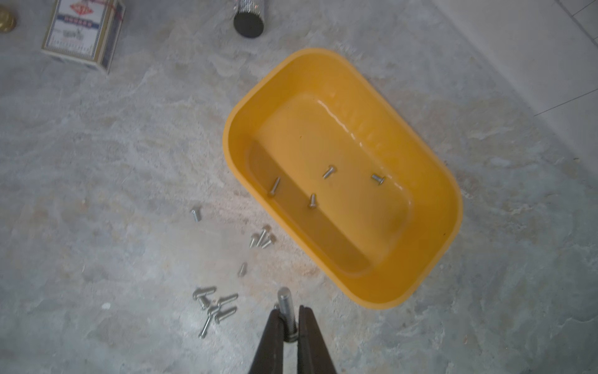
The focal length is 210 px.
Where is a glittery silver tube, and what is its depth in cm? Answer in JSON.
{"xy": [250, 18], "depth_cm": 26.0}
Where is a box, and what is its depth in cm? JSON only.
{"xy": [84, 29], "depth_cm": 25.2}
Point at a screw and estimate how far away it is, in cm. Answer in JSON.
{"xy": [223, 314], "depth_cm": 24.5}
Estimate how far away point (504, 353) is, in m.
0.277
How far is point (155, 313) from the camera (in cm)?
24.1
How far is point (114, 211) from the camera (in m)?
0.249
